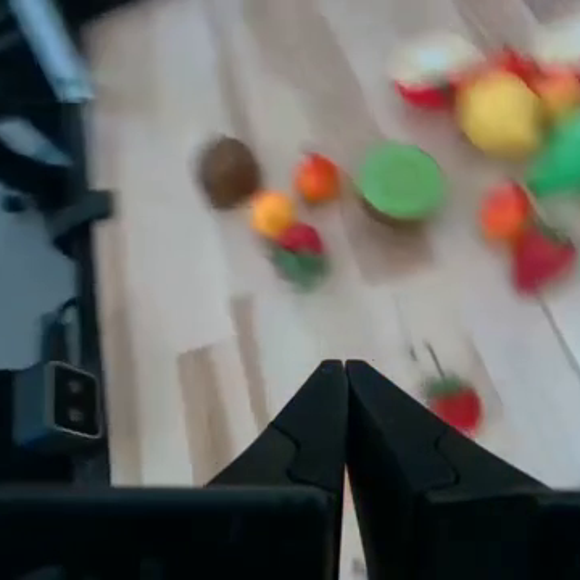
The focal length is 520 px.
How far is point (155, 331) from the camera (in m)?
0.355
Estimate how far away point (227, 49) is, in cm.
46.2
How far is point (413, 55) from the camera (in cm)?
35.4
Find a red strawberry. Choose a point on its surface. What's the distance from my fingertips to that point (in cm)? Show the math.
Where the fingertips would meet: pixel (346, 380), depth: about 10.9 cm
Red strawberry: pixel (543, 250), depth: about 27.0 cm
Forward = object depth - fingertip depth = 27.0 - 10.9 = 16.1 cm
Right of the fingertips: about 11.8 cm
Down from the fingertips: about -4.0 cm
Distance = sqrt(forward^2 + right^2 + down^2) = sqrt(16.1^2 + 11.8^2 + (-4.0)^2) = 20.4 cm
